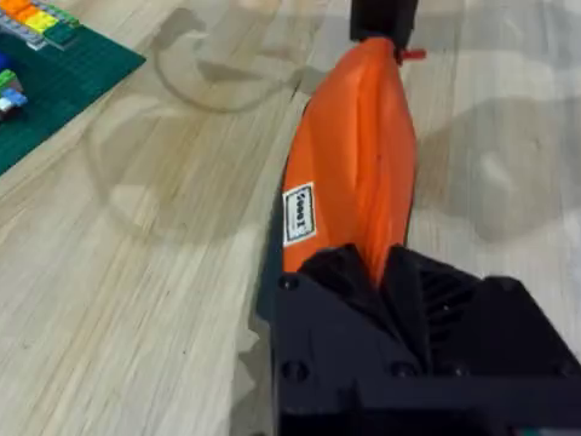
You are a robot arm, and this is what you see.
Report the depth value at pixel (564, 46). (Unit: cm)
47.4 centimeters
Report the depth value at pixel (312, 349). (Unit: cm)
13.4 centimeters
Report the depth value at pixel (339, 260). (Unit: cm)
17.8 centimeters
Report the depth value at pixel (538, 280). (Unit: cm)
31.3 centimeters
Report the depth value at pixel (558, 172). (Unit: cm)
37.2 centimeters
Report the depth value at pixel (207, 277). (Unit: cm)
27.7 centimeters
